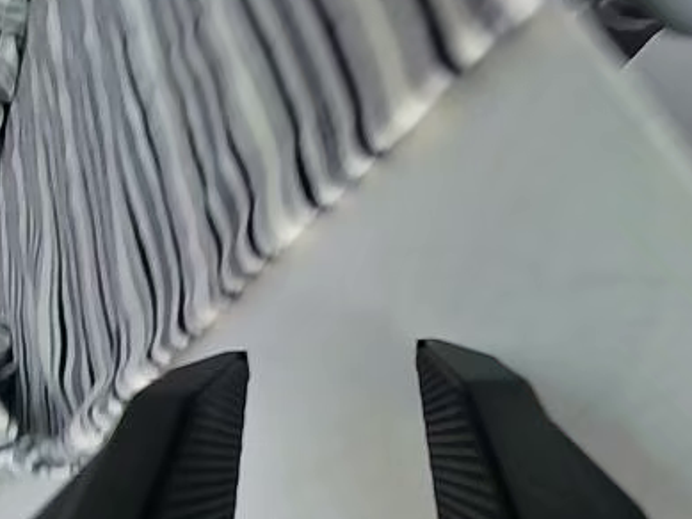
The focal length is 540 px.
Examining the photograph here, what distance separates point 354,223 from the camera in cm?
14.2

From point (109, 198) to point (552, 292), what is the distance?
0.188 metres

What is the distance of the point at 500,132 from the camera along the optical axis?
122mm

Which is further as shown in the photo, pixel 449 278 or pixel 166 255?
pixel 166 255

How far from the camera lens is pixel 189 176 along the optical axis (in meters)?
0.187

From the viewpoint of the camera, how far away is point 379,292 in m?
0.132

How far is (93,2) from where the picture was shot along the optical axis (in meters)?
0.267

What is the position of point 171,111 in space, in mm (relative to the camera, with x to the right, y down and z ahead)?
(-63, -53, 200)

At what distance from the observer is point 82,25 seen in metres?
0.277

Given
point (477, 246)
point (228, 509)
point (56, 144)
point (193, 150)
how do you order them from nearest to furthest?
point (228, 509) → point (477, 246) → point (193, 150) → point (56, 144)

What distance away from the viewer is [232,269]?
6.54 inches

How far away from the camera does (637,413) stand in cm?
9.3

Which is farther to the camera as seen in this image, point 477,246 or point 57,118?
point 57,118

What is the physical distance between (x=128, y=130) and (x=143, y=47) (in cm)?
3.2

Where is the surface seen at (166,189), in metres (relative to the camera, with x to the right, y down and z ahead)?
(-0.065, -0.025, 0.196)

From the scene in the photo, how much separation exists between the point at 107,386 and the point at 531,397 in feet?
0.603

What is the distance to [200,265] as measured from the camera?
6.90 inches

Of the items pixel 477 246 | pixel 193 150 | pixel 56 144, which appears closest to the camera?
pixel 477 246

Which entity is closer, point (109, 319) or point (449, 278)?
point (449, 278)

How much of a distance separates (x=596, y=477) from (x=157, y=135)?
188 mm

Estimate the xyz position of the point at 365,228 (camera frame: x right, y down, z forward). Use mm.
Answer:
(5, -7, 139)

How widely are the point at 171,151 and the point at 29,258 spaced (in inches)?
6.28
